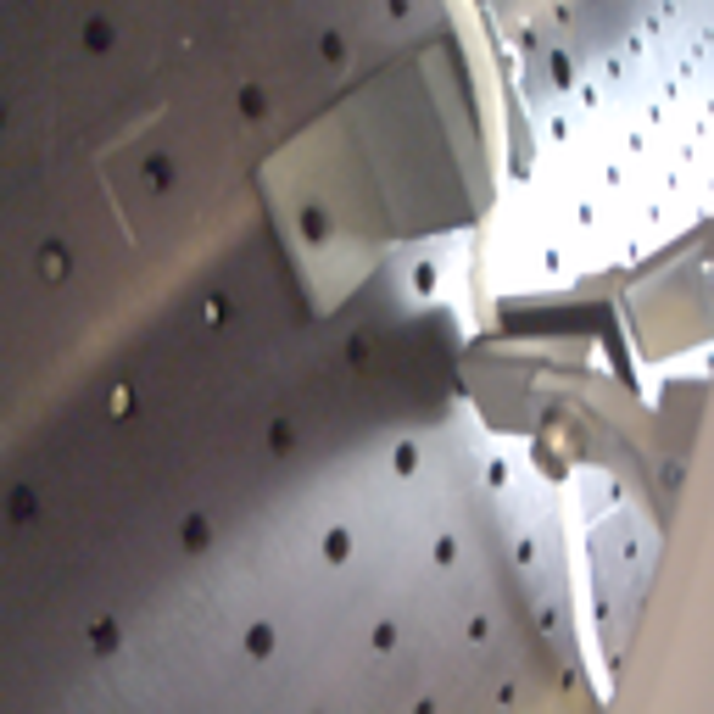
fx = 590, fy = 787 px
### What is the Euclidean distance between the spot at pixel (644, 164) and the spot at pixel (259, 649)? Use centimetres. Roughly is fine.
20 centimetres

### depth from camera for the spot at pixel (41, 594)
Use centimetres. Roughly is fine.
10 centimetres

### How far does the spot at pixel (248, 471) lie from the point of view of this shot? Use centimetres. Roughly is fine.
12 centimetres

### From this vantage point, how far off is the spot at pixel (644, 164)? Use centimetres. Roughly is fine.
22 centimetres

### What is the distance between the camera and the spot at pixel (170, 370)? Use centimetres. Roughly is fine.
11 centimetres

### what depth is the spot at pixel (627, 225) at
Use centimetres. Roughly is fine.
21 centimetres

